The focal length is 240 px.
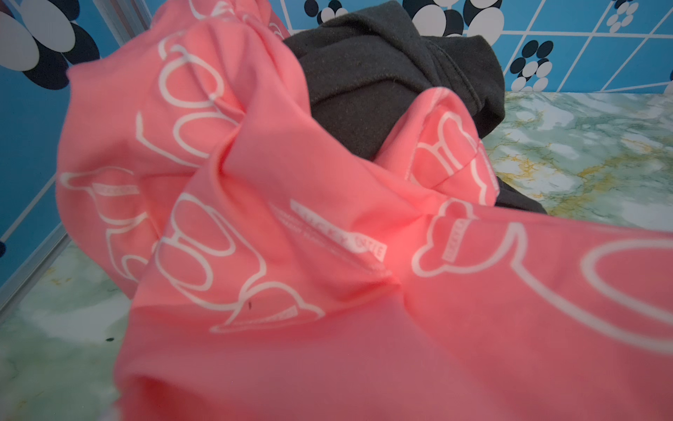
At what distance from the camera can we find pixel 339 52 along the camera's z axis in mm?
109

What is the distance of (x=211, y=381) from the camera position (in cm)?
7.3

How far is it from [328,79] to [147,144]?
74 mm

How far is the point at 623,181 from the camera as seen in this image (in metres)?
0.262

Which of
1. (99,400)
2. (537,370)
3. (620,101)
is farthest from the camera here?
(620,101)

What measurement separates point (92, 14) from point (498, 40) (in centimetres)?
57.0

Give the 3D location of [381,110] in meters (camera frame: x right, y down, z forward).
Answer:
(0.014, -0.035, 0.104)

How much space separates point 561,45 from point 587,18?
40mm

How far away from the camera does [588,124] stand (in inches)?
13.19

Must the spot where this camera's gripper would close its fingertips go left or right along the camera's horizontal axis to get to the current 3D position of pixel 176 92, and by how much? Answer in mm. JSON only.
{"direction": "left", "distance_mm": 62}

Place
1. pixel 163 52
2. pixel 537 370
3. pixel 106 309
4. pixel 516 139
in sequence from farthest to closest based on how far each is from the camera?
pixel 516 139 > pixel 106 309 > pixel 163 52 > pixel 537 370

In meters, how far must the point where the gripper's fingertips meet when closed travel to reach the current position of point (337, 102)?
0.090

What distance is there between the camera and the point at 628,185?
0.851 feet

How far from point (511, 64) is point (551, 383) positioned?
483mm

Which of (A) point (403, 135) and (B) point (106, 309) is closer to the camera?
(A) point (403, 135)

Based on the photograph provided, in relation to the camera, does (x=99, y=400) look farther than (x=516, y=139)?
No

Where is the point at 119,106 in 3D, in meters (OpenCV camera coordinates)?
(-0.085, -0.030, 0.086)

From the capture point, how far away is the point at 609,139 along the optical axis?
0.312 meters

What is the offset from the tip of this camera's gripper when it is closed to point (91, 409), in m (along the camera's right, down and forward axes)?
(-0.144, 0.061, 0.039)

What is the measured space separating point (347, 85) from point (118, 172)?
9.8cm

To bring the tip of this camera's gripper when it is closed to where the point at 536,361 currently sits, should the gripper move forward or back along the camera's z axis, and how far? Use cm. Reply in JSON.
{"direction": "back", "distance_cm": 2.6}

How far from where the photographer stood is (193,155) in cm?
8.6

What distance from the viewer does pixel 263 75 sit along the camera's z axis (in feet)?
0.255

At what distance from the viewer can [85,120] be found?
85 mm

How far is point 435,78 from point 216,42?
0.336 ft

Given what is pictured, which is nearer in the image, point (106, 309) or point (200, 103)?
point (200, 103)

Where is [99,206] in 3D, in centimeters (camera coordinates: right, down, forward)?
(-10.1, 0.4, 9.4)
